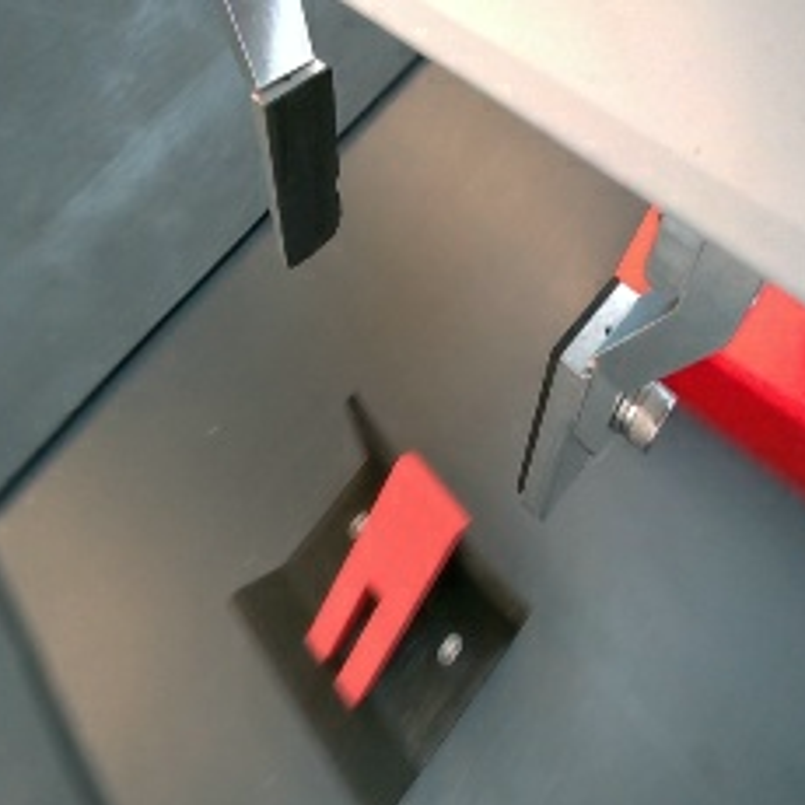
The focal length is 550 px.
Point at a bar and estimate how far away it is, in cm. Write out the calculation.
Pixel: (390, 572)
Edges: (347, 560), (423, 603)
Span in the image = sqrt((423 - 347)^2 + (603 - 560)^2) = 87 px
Actual span: about 4.5 cm
Distance from the camera = focal length * actual span / span in the image = 550 * 4.5 / 87 = 28.4 cm
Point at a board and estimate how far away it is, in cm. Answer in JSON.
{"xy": [785, 386], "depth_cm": 28.1}
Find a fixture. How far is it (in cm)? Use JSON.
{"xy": [432, 687], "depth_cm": 30.4}
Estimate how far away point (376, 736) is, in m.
0.29
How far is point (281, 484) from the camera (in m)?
0.36
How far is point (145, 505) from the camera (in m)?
0.36
